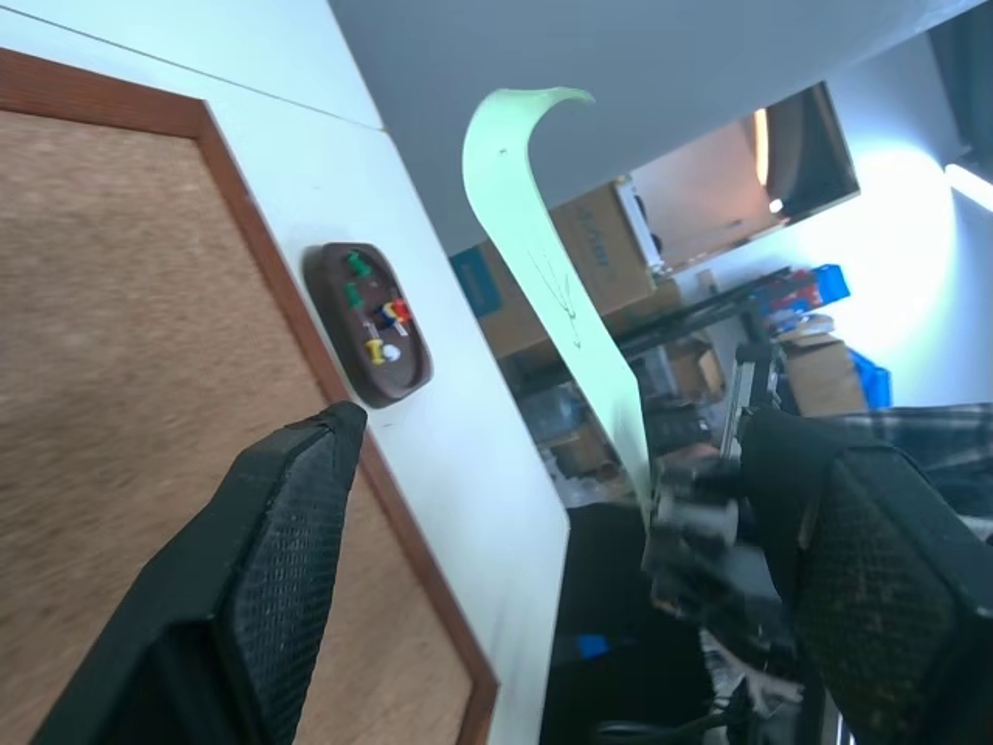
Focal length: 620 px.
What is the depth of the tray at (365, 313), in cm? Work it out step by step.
Physical size ≈ 9.2 cm
Endpoints: (332, 242), (404, 398)
Size in the image = √((404 - 332)² + (398 - 242)²) = 172 px
Distance from the camera = focal length × physical size / size in the image = 620 × 9.2 / 172 = 33.2 cm
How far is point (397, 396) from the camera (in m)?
0.325
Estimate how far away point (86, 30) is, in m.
0.223
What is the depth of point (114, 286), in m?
0.177
